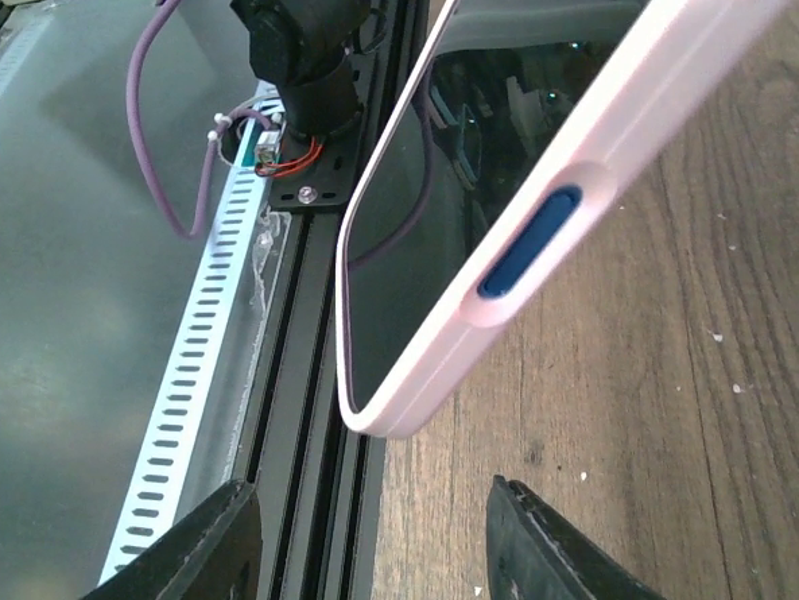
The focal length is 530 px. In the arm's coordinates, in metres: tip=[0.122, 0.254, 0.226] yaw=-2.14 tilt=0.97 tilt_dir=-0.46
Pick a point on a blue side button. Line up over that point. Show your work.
Blue side button: pixel (530, 242)
Spot straight below the gripper: (435, 586)
Error right in the picture ≈ 0.027 m
Error up in the picture ≈ 0.024 m
Picture right, in the arm's axes = (cos(yaw), sin(yaw)) = (cos(-2.14), sin(-2.14)) = (-0.539, -0.842)
Picture up, in the arm's axes = (-sin(yaw), cos(yaw)) = (0.842, -0.539)
Move = error right × picture right + error up × picture up = 0.027 × (-0.539, -0.842) + 0.024 × (0.842, -0.539) = (0.006, -0.036) m
Target = tip + move = (0.122, 0.254) + (0.006, -0.036) = (0.128, 0.218) m
Length of the move = √(0.006² + (-0.036)²) = 0.036 m
Already lined up (within 0.02 m)? 0.036 ≥ 0.02, so no
